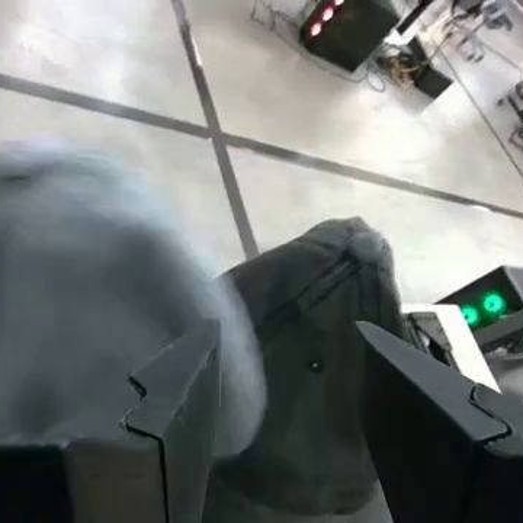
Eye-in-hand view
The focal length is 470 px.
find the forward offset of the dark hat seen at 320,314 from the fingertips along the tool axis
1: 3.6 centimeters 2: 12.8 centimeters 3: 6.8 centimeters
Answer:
2
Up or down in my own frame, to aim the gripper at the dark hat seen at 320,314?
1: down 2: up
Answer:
1
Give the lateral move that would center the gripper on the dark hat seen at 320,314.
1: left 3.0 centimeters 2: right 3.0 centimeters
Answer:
2
